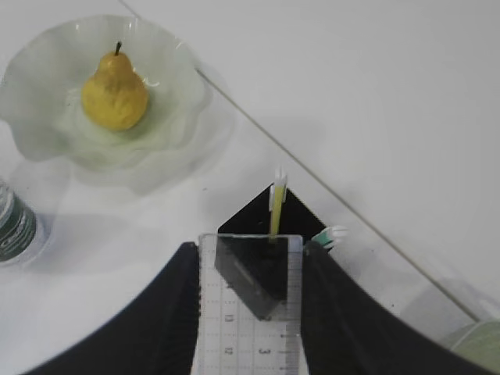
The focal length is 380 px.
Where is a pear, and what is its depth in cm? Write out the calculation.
Pixel: (114, 89)
Endpoints: (97, 69), (132, 127)
Span in the image = sqrt((132 - 97)^2 + (127 - 69)^2) = 68 px
Actual span: about 7.2 cm
Depth = focal length * actual span / span in the image = 380 * 7.2 / 68 = 40.2 cm
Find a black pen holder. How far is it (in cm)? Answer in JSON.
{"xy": [251, 218], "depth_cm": 34.4}
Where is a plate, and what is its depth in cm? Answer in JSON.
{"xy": [47, 133], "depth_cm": 44.1}
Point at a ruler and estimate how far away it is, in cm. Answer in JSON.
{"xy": [248, 320], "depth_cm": 12.2}
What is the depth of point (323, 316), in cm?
8.6
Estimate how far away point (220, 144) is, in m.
0.48
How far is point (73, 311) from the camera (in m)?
0.37
